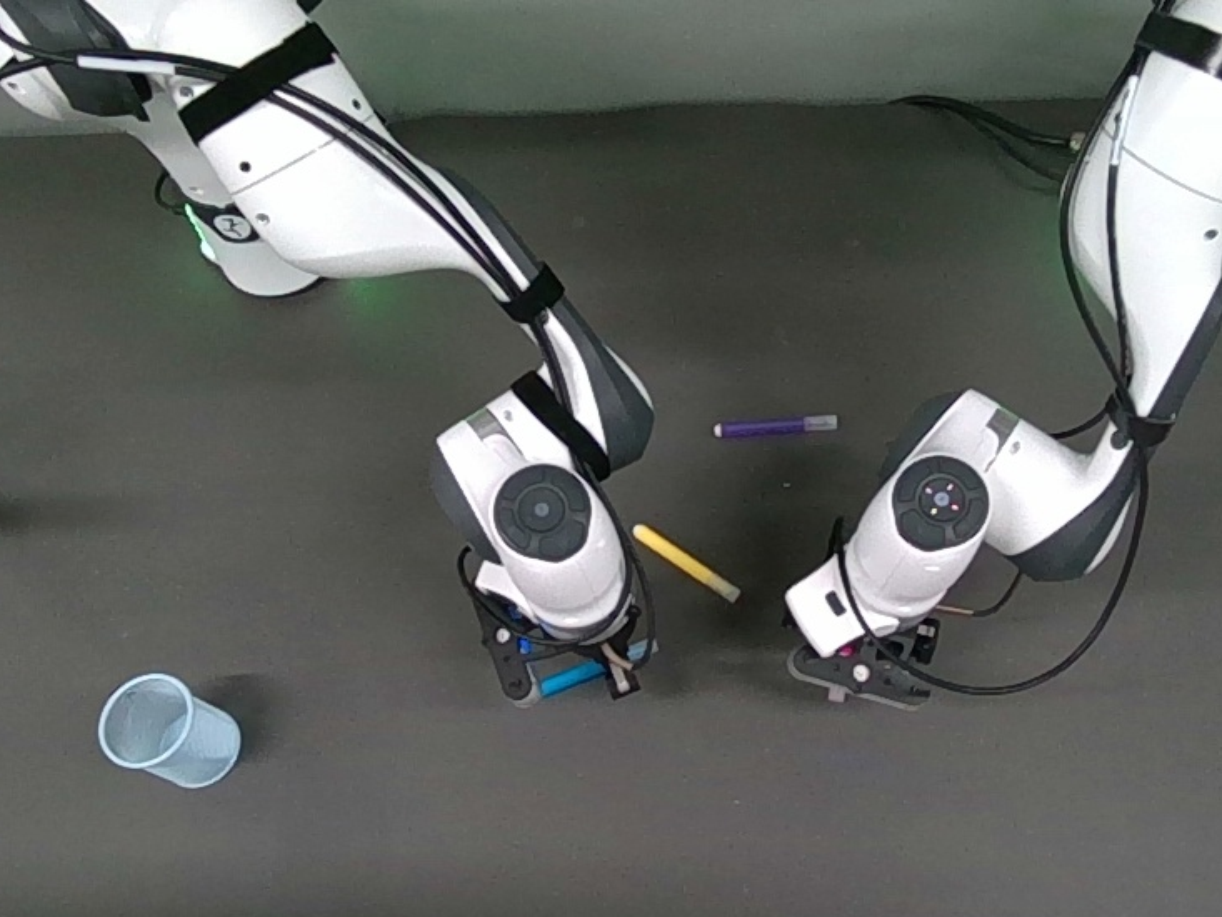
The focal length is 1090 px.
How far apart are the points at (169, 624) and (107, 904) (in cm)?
28.1
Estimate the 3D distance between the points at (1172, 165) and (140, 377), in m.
1.090
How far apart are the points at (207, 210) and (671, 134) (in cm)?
53.3
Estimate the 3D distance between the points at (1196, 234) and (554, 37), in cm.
87.0
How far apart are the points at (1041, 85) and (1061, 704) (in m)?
0.775
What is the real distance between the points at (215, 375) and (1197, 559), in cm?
108.3
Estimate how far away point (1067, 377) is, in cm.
118.3
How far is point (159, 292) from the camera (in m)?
1.279
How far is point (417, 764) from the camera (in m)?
1.067
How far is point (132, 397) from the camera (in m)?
1.227
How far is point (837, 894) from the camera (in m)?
1.007
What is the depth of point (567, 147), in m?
1.314
